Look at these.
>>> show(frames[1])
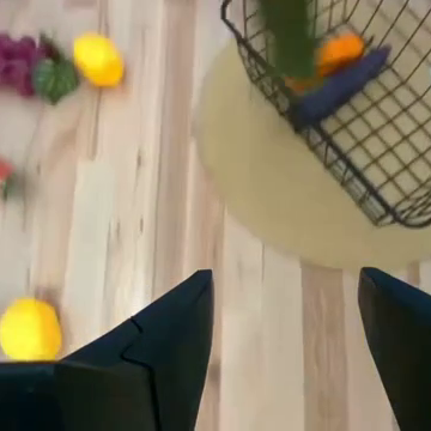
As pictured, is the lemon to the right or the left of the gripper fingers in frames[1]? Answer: Left.
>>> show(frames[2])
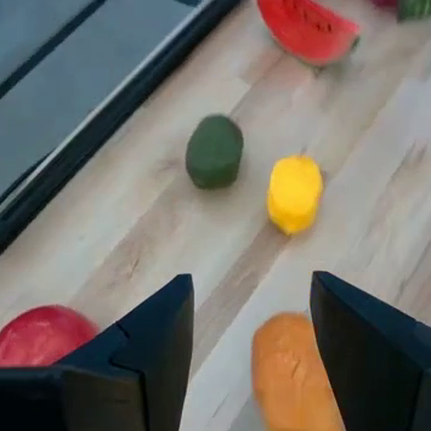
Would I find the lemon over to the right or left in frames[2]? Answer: Right.
